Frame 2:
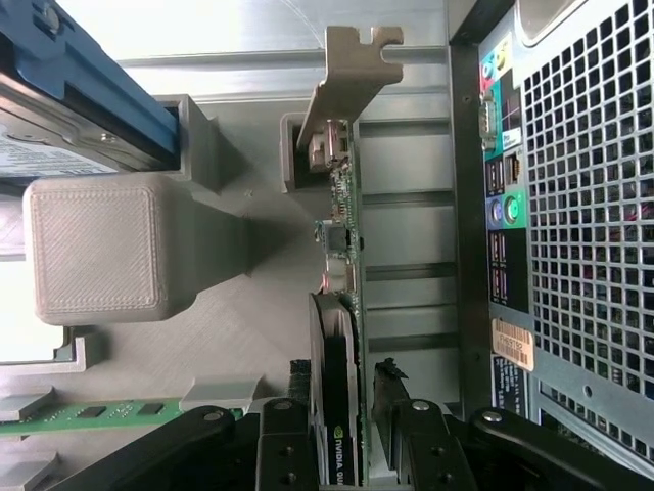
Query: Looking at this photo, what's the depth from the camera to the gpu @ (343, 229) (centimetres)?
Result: roughly 14.7 cm
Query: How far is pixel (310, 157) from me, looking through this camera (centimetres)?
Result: roughly 16.9 cm
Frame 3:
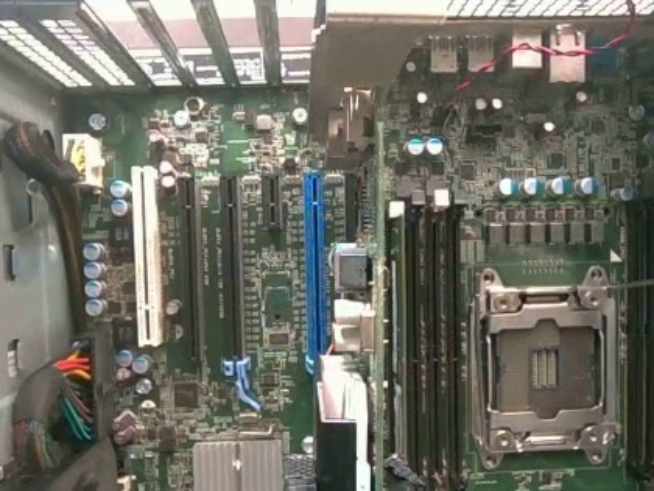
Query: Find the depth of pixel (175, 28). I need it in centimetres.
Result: roughly 22.8 cm
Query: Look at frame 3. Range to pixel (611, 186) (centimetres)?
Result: roughly 31.5 cm
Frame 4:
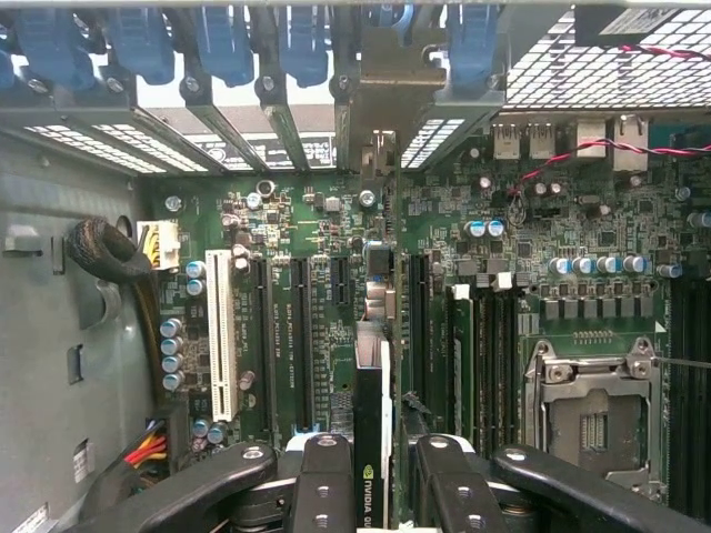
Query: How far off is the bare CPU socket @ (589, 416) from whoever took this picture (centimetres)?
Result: roughly 23.6 cm
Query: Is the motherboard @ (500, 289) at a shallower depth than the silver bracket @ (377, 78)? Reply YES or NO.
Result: NO
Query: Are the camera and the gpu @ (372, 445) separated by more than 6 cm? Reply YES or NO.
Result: YES
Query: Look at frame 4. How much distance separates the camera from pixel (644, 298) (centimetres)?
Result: roughly 23.3 cm
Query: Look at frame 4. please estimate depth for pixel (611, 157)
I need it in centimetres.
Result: roughly 20.4 cm
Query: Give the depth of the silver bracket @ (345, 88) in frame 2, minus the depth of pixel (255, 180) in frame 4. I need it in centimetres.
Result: -12.4 cm
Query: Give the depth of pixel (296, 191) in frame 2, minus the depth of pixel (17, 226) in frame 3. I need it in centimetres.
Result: -4.4 cm
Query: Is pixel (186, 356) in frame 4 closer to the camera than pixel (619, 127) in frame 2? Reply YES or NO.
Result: NO
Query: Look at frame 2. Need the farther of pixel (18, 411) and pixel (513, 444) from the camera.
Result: pixel (18, 411)
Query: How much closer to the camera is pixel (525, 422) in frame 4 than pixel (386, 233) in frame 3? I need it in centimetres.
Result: 6.8 cm
